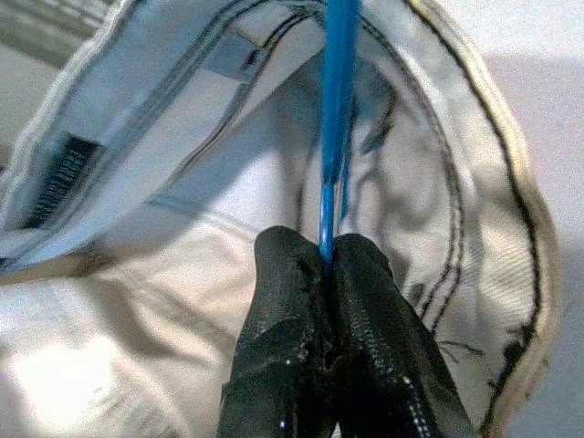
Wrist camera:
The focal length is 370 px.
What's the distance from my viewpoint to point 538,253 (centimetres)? 8.3 cm
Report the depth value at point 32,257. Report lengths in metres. 0.182 m
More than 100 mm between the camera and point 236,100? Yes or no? yes
